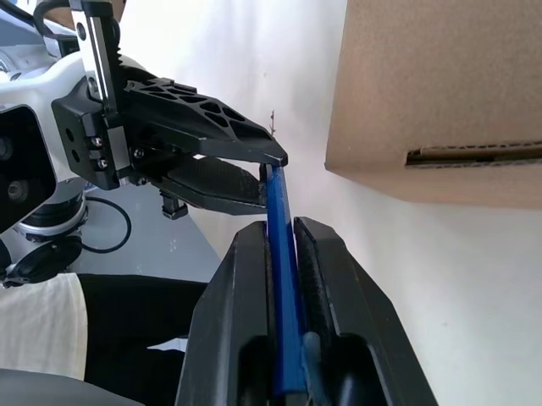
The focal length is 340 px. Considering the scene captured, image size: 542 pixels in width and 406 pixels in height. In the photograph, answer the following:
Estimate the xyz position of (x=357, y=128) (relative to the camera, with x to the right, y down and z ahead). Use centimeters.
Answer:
(2.9, -2.3, 10.5)

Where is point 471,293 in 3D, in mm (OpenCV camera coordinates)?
(81, 36, 130)

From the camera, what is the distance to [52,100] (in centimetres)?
13.2

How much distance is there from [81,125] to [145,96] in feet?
0.086

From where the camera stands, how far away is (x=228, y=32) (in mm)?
296

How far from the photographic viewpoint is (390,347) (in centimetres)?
5.7

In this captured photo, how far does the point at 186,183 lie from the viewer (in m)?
0.135

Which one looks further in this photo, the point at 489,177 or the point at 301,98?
the point at 301,98

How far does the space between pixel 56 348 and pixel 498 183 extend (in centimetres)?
69.9

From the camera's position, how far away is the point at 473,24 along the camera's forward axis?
0.079 m

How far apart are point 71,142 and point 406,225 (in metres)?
0.150

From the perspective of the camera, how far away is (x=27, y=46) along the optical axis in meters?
0.176

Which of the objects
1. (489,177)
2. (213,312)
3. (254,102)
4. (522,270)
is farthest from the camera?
(254,102)

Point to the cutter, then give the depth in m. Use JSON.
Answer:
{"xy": [279, 199], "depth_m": 0.103}

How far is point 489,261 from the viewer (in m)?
0.127

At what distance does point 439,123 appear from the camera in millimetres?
82

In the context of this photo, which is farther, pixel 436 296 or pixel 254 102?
pixel 254 102
